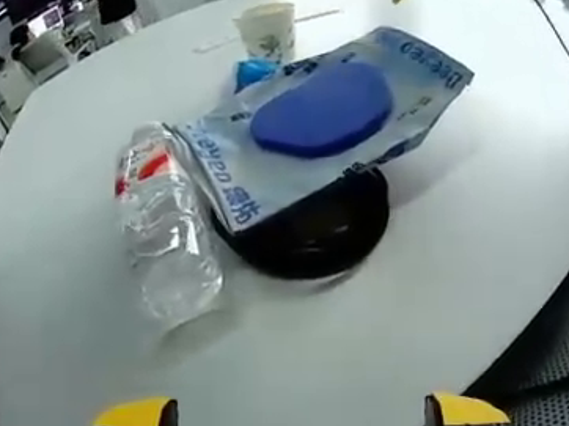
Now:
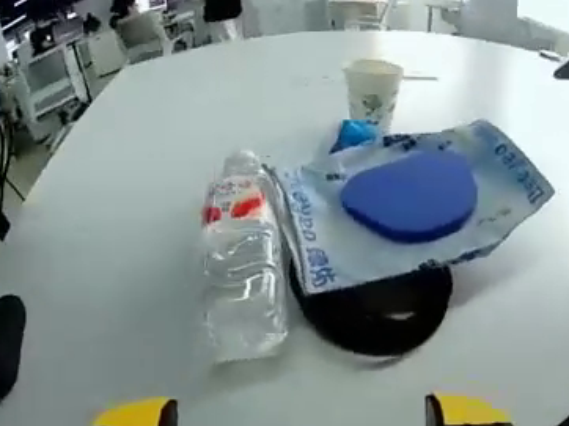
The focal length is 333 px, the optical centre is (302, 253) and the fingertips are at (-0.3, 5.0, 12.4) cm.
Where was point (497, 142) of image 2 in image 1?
[401, 41]
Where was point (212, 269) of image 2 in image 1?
[137, 241]
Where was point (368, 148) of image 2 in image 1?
[269, 81]
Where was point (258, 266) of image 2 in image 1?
[175, 218]
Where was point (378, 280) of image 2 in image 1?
[303, 198]
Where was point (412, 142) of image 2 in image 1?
[313, 64]
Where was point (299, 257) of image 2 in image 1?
[216, 199]
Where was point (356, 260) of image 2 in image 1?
[276, 186]
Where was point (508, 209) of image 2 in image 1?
[428, 98]
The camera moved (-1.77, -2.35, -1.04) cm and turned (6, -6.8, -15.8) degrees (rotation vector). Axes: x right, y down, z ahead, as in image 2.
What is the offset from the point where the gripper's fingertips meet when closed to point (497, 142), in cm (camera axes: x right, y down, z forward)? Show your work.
Same point in image 1: (401, 41)
Lens distortion: too large to triangulate
Depth ≈ 23.7 cm
Right of the camera ≈ 16.6 cm
Down from the camera ≈ -9.5 cm
Offset = (right, down, depth) - fingertips = (16.6, -9.5, 23.7) - (-0.3, 5.0, 12.4) = (16.9, -14.5, 11.3) cm
Between the fingers? no
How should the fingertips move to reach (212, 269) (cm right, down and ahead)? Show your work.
Same point in image 1: (137, 241)
Lens distortion: too large to triangulate
Depth ≈ 18.8 cm
Right of the camera = (x - centre x) * depth / focal length = (212 - 302) * 18.8 / 333 = -5.1 cm
Down from the camera = (y - centre y) * depth / focal length = (269 - 253) * 18.8 / 333 = 0.9 cm
Offset = (right, down, depth) - fingertips = (-5.1, 0.9, 18.8) - (-0.3, 5.0, 12.4) = (-4.8, -4.1, 6.4) cm
Between the fingers? no
